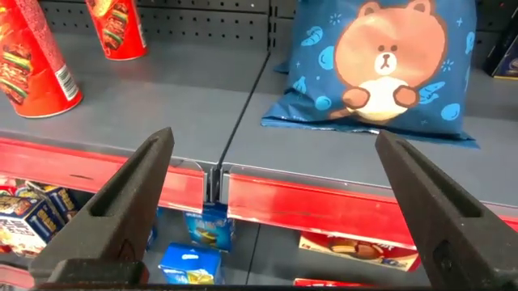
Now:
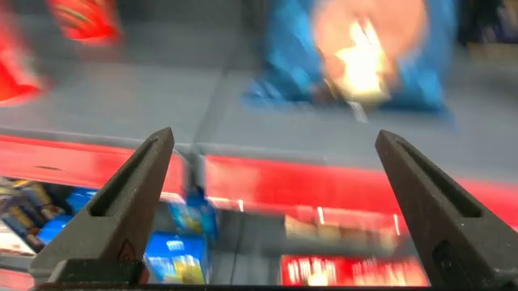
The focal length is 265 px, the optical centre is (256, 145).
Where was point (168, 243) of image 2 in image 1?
[184, 257]
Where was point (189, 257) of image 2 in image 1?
[204, 272]
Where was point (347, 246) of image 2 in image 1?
[360, 272]
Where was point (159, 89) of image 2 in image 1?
[185, 107]
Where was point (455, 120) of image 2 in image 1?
[477, 150]
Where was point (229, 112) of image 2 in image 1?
[251, 132]
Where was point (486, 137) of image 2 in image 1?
[510, 168]
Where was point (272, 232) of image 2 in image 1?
[285, 252]
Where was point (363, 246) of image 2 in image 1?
[377, 273]
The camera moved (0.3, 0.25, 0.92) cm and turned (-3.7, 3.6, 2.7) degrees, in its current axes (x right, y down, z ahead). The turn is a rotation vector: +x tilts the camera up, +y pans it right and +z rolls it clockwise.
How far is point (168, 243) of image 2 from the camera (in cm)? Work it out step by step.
In image 1: (184, 257)
Lens distortion: small
Without the rotation = (184, 257) rotated by (3.7, -3.6, -2.7) degrees = (173, 243)
Shift in x = 173 - 168 = 5 px, too small to triangulate
Estimated depth ≈ 44.8 cm
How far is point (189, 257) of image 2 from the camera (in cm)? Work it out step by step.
In image 1: (204, 272)
Lens distortion: small
Without the rotation = (204, 272) rotated by (3.7, -3.6, -2.7) degrees = (194, 256)
Shift in x = 194 - 189 = 5 px, too small to triangulate
Estimated depth ≈ 43.4 cm
